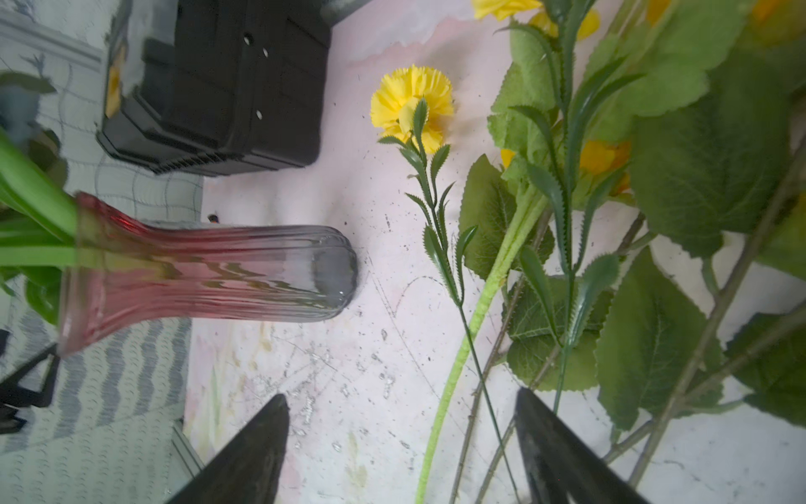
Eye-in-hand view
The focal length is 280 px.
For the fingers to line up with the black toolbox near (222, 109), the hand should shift 0.182 metres to the left.
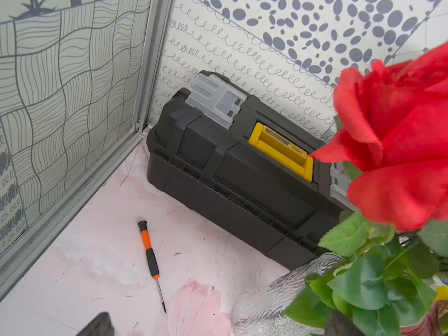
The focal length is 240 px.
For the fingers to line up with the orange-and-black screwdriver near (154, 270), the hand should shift 0.103 metres to the left.
